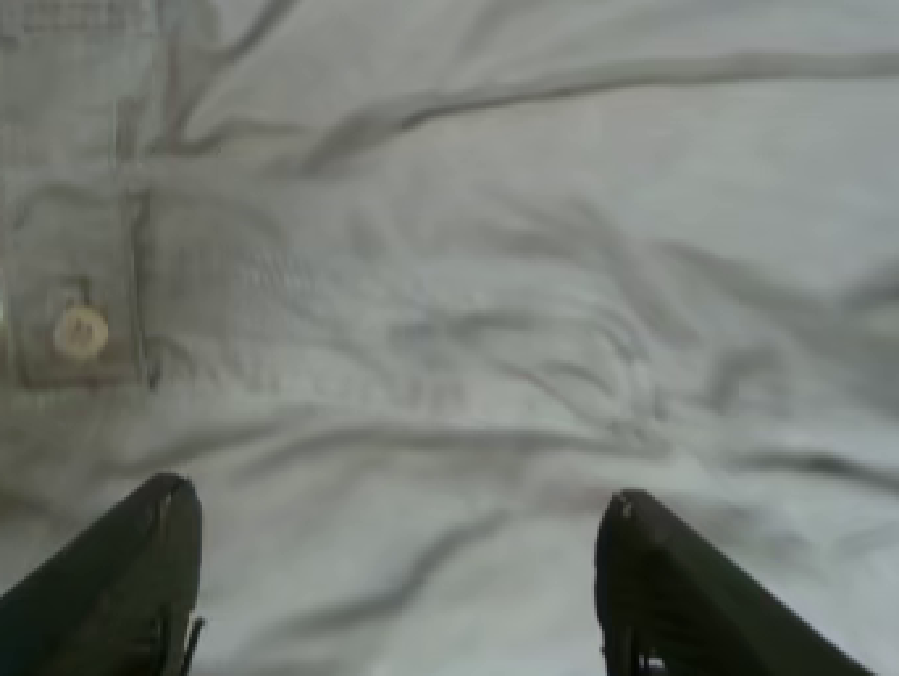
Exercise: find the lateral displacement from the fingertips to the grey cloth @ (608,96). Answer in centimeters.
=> That's 6.9 centimeters to the right.
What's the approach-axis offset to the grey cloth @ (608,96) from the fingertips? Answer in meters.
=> It's 0.207 meters.
